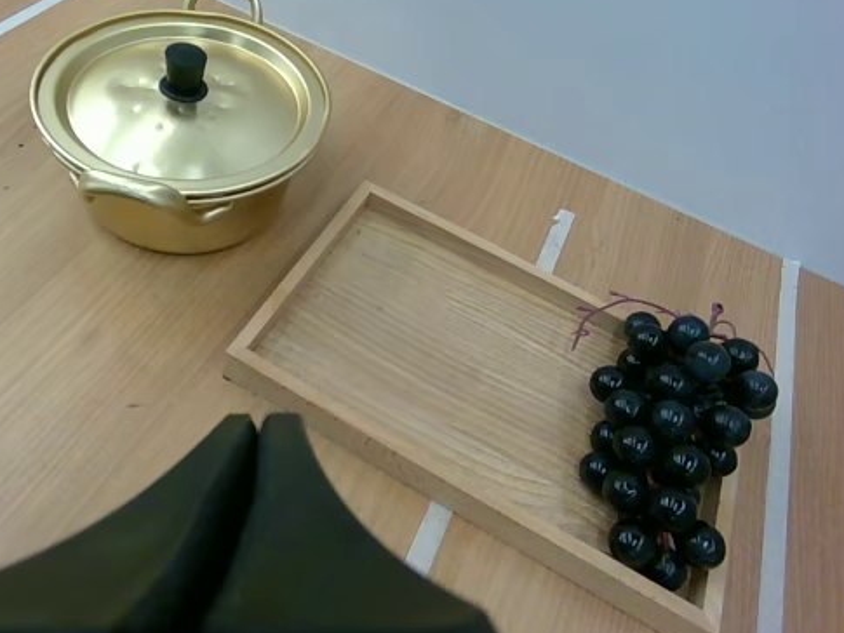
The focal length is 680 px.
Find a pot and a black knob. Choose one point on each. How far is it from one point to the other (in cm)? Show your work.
Pot: pixel (181, 115), depth: about 37.6 cm
Black knob: pixel (185, 61), depth: about 37.0 cm
Difference in the image plane: about 2.9 cm
Depth difference = 37.6 - 37.0 = 0.6 cm
Total distance = sqrt(difference in the image plane^2 + depth difference^2) = sqrt(2.9^2 + 0.6^2) = 3.0 cm
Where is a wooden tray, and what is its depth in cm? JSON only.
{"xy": [416, 341], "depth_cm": 38.8}
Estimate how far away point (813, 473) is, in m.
0.385
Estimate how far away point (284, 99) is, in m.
0.411
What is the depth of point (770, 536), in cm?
35.5
